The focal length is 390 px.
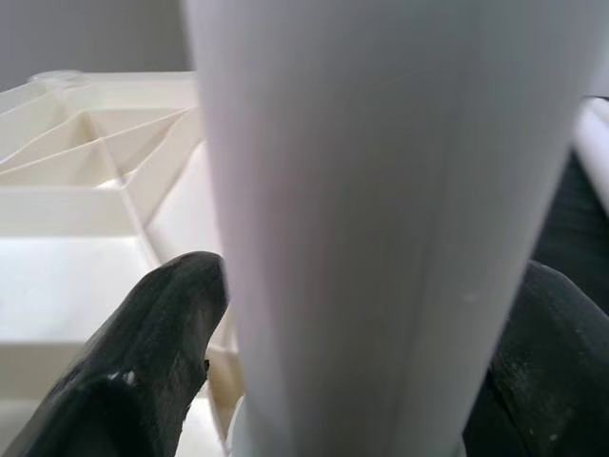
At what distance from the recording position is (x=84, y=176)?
0.929ft

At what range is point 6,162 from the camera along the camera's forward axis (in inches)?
11.32

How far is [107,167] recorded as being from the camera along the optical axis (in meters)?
0.29

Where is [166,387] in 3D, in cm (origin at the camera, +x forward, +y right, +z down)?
(6.1, -2.2, 2.7)

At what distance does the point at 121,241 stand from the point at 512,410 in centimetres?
20.8

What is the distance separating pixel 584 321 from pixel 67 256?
222mm

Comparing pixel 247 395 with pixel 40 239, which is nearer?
pixel 247 395

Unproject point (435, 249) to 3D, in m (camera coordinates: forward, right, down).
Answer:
(0.062, 0.021, 0.004)

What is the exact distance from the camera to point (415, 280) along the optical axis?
6.2 centimetres

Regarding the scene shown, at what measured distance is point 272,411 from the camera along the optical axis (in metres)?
0.07

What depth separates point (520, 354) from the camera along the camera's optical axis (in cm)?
6.8

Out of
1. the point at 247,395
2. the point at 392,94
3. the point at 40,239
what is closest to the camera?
the point at 392,94

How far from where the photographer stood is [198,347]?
0.234ft

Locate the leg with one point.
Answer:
(382, 219)

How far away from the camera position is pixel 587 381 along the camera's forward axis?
5.6 cm

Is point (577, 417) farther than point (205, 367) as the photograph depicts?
No

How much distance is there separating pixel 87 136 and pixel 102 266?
19.7 centimetres
